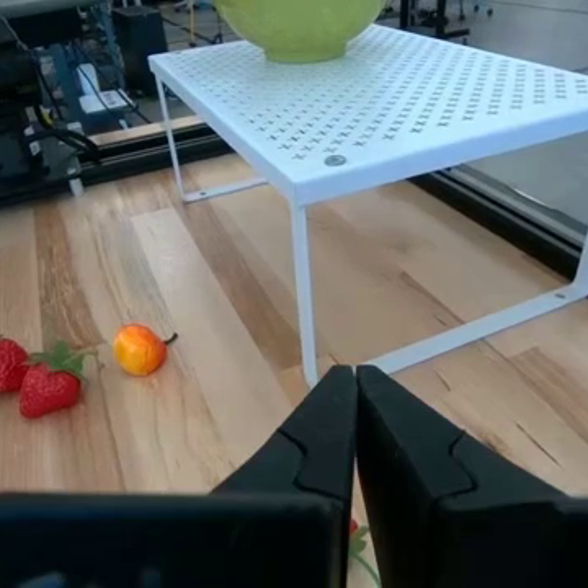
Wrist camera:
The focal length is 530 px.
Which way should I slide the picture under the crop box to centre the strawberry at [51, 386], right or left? Right.
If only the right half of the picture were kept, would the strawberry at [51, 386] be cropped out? Yes.
